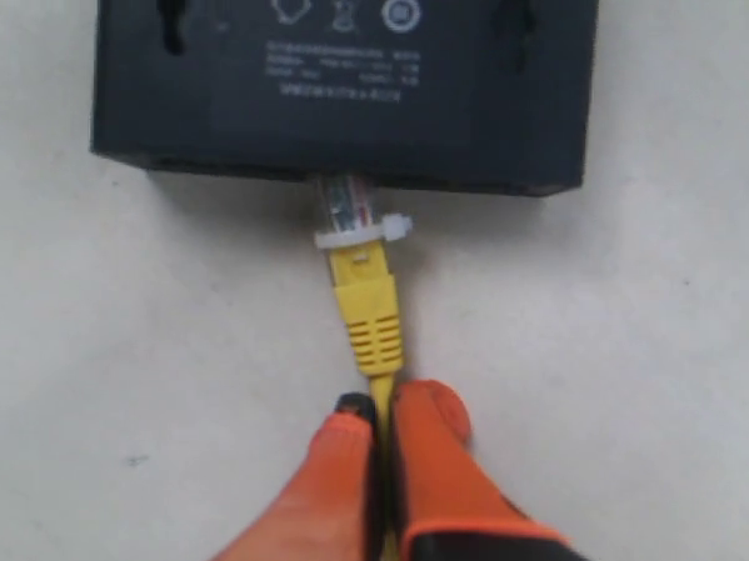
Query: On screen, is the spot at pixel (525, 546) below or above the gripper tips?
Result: below
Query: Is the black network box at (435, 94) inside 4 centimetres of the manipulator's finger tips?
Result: nope
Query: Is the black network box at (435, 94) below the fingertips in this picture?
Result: nope
